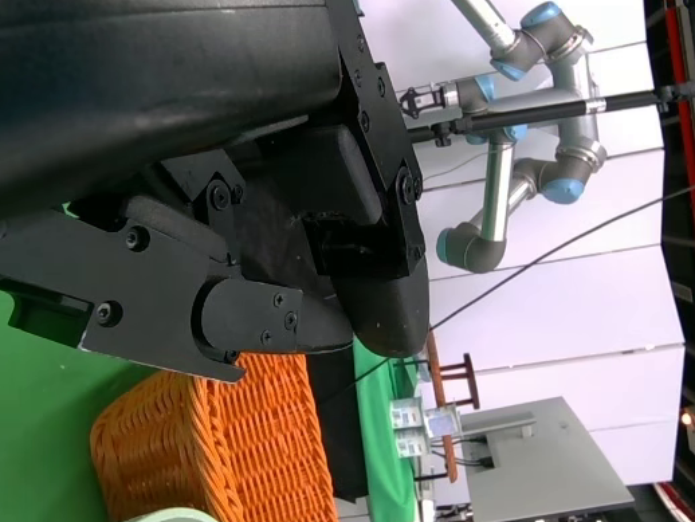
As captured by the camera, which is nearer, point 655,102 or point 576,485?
point 655,102

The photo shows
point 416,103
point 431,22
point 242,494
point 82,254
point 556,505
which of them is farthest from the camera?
point 431,22

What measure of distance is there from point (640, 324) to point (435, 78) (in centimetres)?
129.9

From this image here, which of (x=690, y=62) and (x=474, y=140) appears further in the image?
(x=690, y=62)

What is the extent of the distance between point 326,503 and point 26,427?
0.859 ft

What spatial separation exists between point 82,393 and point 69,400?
0.034 ft

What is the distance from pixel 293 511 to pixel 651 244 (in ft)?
6.880

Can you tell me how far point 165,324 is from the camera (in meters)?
0.092

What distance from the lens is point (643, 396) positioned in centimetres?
220.7

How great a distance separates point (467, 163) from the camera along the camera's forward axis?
201.0 cm

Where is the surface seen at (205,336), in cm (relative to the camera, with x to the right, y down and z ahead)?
(-2.7, 1.4, 9.9)

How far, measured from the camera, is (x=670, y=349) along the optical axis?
2.139 metres

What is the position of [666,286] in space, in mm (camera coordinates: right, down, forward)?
(1289, 103, 2096)

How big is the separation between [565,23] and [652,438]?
179.8 centimetres

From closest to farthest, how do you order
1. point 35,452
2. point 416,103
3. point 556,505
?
point 35,452 → point 556,505 → point 416,103

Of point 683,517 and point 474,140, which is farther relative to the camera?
point 683,517

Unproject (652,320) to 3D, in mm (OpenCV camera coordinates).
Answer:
(1246, 241, 2122)

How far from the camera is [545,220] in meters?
2.091

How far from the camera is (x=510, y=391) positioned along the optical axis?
2.219 m

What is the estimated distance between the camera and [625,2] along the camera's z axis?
1985 mm

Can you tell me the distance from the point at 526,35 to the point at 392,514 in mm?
1406

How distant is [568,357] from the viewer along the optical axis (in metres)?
2.169

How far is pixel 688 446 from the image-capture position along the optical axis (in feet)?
15.219
